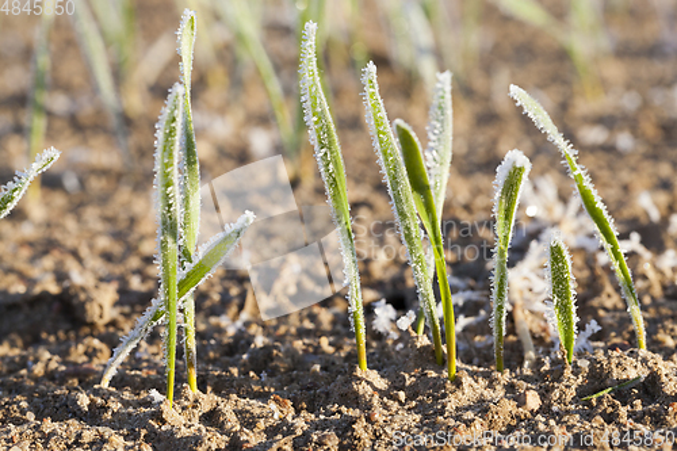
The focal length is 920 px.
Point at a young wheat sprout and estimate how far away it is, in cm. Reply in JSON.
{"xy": [178, 226], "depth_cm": 21.3}
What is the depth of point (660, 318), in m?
0.265
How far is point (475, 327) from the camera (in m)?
0.268
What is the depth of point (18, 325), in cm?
28.7
